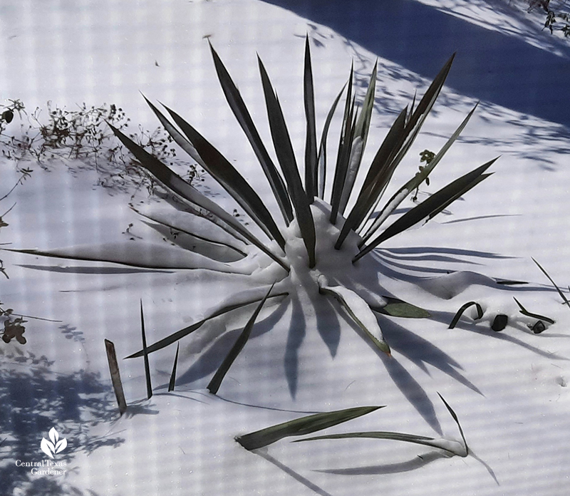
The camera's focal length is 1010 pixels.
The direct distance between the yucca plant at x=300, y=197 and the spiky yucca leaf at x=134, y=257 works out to 0.44 m.
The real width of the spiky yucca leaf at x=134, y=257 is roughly 0.05 m.
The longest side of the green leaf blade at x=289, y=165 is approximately 0.51 m.
